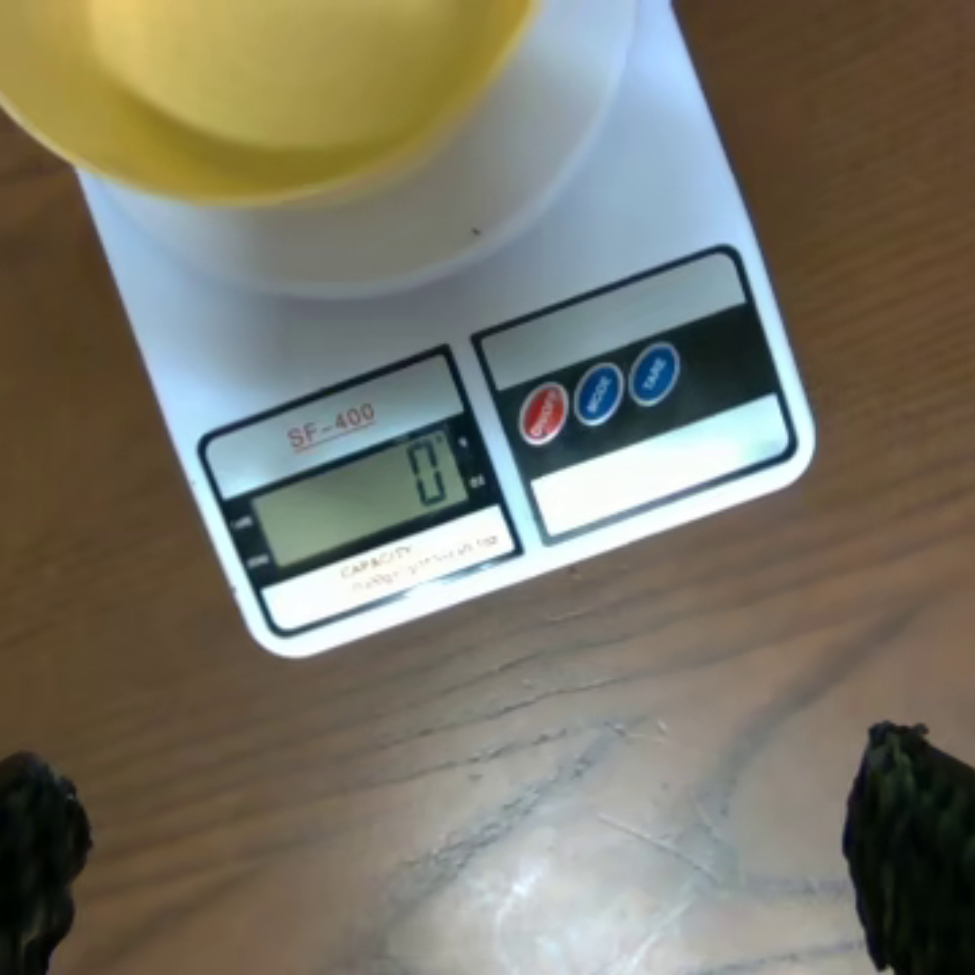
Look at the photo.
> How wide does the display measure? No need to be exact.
~18 mm
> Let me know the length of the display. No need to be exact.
~52 mm
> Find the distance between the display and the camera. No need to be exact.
~222 mm
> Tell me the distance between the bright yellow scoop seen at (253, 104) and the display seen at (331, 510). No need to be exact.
~97 mm
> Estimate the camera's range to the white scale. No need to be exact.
~217 mm
